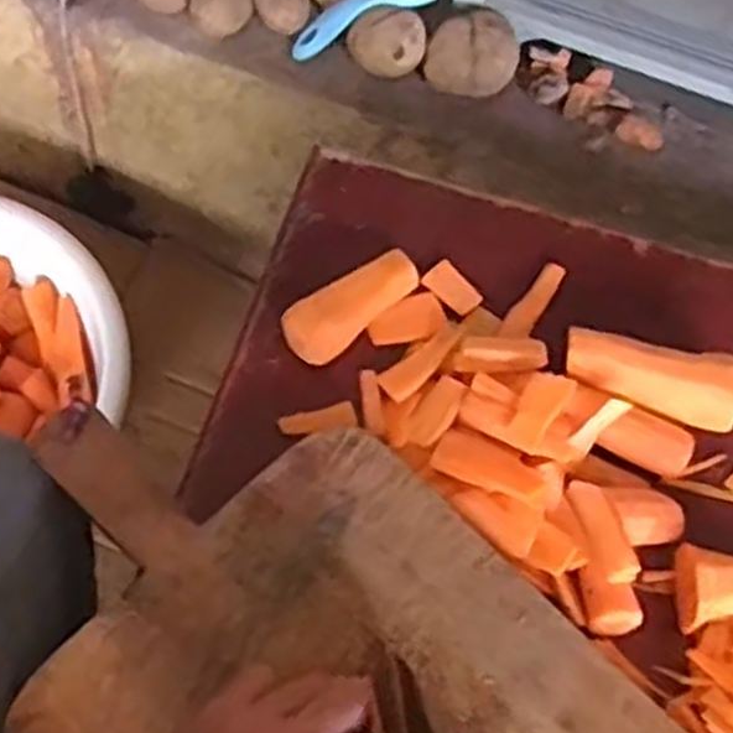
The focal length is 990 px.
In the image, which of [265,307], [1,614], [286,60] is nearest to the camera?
[1,614]

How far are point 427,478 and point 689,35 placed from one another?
46.4cm

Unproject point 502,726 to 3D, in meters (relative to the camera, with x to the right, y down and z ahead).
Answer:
(0.063, 0.169, 0.477)

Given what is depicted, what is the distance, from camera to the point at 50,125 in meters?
0.951

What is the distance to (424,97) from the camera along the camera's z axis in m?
0.783

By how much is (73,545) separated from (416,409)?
20.1 centimetres

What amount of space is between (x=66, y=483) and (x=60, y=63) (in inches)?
19.33

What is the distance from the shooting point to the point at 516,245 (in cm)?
61.4

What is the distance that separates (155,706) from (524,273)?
32.4 centimetres

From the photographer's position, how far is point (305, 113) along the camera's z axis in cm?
80.3

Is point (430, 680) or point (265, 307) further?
point (265, 307)

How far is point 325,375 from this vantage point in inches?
22.43

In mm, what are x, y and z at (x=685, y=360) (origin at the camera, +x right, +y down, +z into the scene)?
(176, -3, 554)

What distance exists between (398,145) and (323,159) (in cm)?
15.9

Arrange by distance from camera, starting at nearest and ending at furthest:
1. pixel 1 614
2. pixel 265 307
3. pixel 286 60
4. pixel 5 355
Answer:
pixel 1 614 → pixel 265 307 → pixel 286 60 → pixel 5 355

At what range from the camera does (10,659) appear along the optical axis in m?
0.482

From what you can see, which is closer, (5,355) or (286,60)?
(286,60)

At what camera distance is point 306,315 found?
0.562 m

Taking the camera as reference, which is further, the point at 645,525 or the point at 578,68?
the point at 578,68

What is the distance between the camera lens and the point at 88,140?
948 millimetres

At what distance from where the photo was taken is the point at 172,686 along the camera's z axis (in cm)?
47.0

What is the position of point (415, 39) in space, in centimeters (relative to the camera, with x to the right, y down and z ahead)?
(3.8, -25.4, 75.6)

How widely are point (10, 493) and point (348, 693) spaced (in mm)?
201
